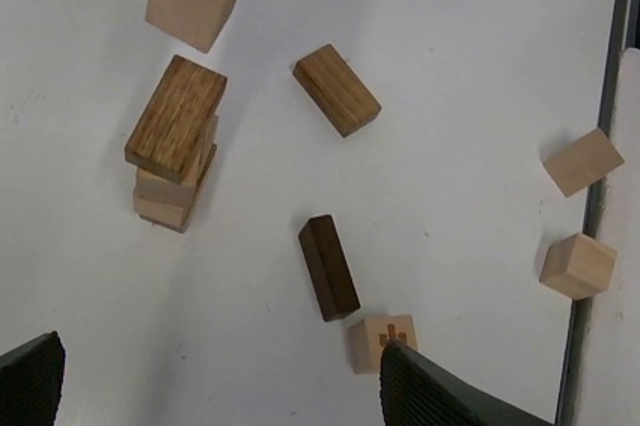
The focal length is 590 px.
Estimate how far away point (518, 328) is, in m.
0.384
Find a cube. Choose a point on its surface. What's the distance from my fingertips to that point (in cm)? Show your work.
Where the fingertips would meet: pixel (218, 350), depth ≈ 14.9 cm
Cube: pixel (580, 262), depth ≈ 37.1 cm
Ahead = object depth - fingertip depth = 37.1 - 14.9 = 22.2 cm
Right of the fingertips ≈ 22.1 cm
Down from the fingertips ≈ -2.9 cm
Straight-line distance = √(ahead² + right² + down²) = √(22.2² + 22.1² + (-2.9)²) = 31.5 cm
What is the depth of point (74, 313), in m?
0.345
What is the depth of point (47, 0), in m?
0.396
